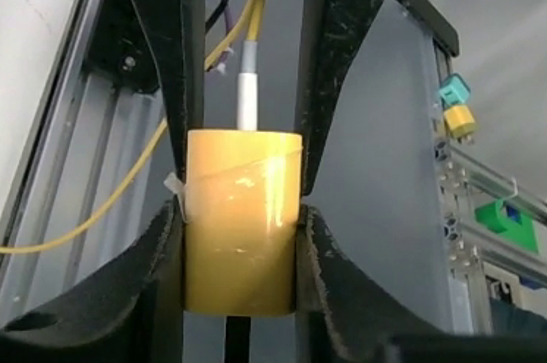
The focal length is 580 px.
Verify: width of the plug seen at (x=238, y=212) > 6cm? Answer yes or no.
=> No
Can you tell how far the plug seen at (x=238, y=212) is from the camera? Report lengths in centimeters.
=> 12.8cm
